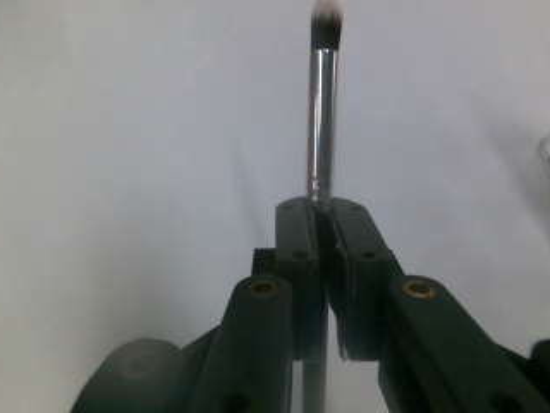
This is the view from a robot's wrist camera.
Give me the range from the camera to the point at (88, 78).
I'd estimate 24.3cm.

From the camera, how far is the point at (281, 112)?
About 22.2cm from the camera.

When you look at this picture and think about how far things are from the camera, which would you say is nearer, the point at (81, 167) or the point at (59, 312)?
The point at (59, 312) is nearer the lens.

Can you tell how far the point at (62, 217) is from the camera?
20.9cm.

Estimate the real-world distance between the point at (281, 112) and the point at (224, 207).
Close to 6.7cm.

Tell me the distance between the camera and the point at (224, 207).
It's roughly 20.3cm from the lens.

